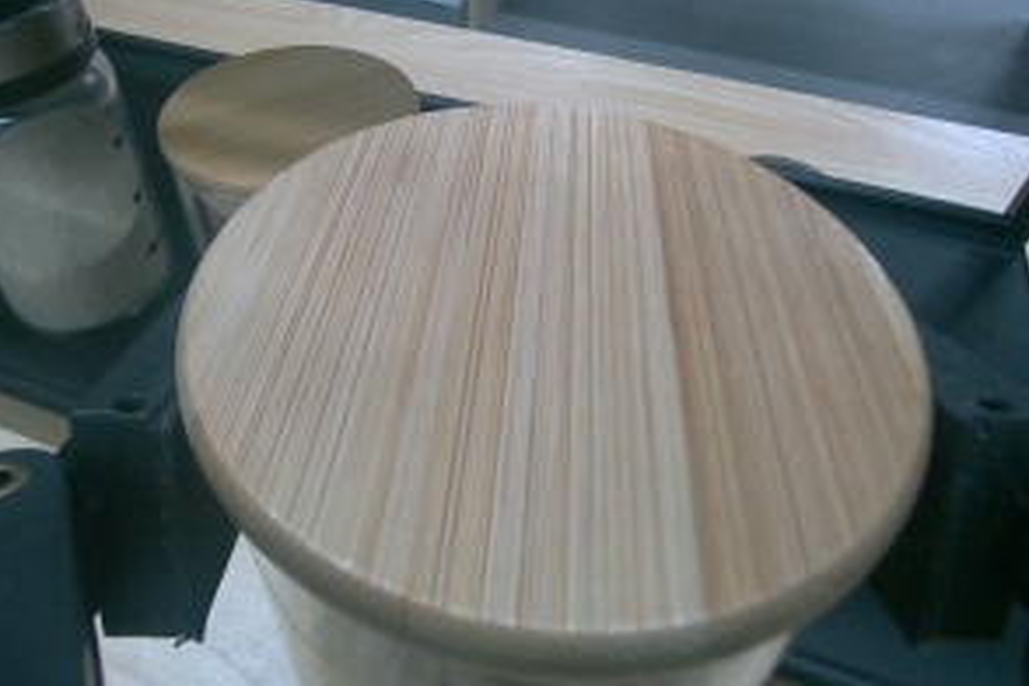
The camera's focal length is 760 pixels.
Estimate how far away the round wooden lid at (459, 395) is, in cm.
6.6
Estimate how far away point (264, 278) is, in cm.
7.6
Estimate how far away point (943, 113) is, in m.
1.462
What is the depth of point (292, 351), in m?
0.069
